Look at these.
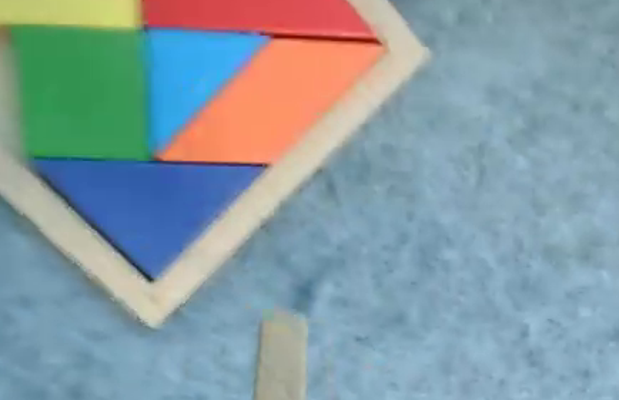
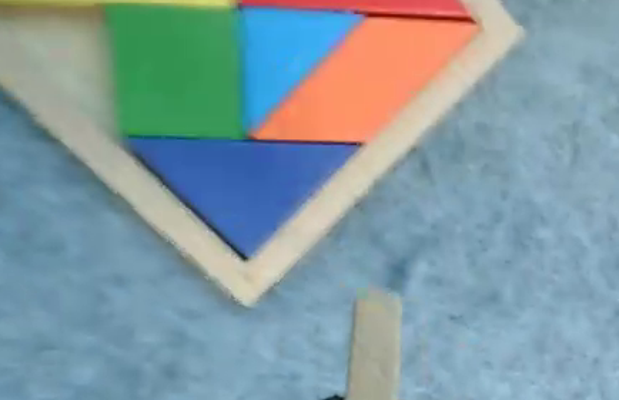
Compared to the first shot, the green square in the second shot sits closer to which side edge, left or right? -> right
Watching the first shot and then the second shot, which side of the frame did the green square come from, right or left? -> left
